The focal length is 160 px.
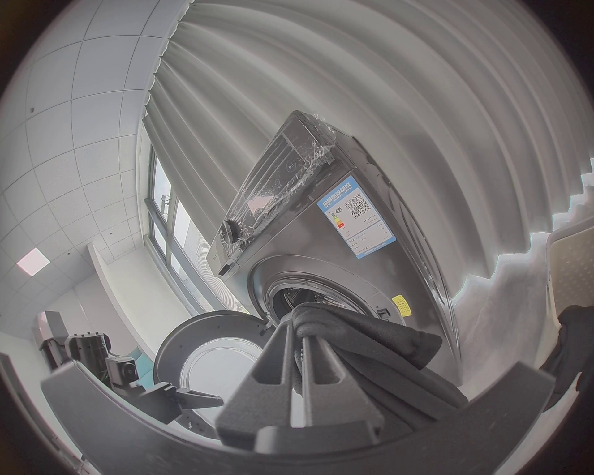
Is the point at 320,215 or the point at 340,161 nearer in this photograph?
the point at 340,161

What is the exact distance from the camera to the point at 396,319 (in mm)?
257

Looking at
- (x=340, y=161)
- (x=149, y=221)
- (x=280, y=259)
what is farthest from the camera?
(x=149, y=221)

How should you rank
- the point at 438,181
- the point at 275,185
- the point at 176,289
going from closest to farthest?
the point at 275,185 < the point at 438,181 < the point at 176,289

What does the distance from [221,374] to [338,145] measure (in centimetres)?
60.7

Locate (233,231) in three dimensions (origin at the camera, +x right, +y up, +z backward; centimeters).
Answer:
(-14.7, 1.4, -35.2)

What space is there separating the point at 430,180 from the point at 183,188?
156.5cm

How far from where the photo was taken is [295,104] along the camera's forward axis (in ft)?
1.90

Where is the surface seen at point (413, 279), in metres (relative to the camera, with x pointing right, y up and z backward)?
(0.176, -0.064, -0.208)

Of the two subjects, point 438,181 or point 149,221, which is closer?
point 438,181

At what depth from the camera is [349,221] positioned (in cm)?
22.4

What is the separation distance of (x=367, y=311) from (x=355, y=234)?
175 millimetres

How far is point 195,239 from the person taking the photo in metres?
1.99

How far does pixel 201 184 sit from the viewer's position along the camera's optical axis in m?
1.01

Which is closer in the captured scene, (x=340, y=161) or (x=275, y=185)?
(x=340, y=161)

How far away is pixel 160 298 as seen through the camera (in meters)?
2.73

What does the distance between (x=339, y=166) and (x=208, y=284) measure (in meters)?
2.79

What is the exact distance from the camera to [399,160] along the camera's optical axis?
1.619ft

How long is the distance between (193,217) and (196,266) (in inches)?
59.34

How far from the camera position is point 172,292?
2976mm

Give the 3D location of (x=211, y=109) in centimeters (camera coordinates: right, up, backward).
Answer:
(-51.4, 76.2, -72.9)

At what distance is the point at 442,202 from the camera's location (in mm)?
488

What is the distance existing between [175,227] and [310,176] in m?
2.71
